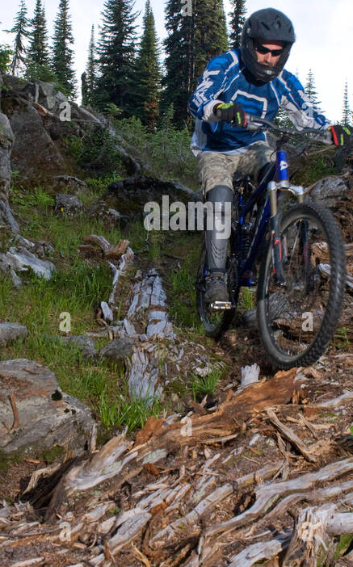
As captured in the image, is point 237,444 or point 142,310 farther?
point 142,310

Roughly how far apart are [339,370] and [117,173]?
1013 cm

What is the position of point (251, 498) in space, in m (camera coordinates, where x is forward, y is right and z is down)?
(3.24, 0.41, 1.16)

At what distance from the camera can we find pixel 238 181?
612 cm

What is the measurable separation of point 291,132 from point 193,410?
2428 mm

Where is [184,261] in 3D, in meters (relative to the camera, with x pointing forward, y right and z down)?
(9.17, 0.13, -0.36)

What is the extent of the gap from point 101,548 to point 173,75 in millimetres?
43098

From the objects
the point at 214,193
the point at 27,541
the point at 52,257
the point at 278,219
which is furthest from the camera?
the point at 52,257

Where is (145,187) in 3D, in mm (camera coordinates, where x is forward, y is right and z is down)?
(12249, -639, -2028)

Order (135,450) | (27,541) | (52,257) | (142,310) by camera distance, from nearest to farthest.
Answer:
(27,541), (135,450), (142,310), (52,257)

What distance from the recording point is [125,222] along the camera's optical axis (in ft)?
37.1

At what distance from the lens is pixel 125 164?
14265 millimetres

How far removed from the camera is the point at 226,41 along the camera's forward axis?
41309 millimetres

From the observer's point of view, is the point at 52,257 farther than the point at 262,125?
Yes

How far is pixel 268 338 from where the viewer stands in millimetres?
5011

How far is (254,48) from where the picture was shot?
544 centimetres

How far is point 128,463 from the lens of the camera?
3603mm

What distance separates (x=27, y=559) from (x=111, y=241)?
294 inches

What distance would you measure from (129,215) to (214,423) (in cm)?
809

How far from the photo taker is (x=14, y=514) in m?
3.23

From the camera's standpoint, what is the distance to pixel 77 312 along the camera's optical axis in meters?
6.82

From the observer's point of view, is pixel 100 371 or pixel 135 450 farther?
pixel 100 371

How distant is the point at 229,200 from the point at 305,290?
1.47m
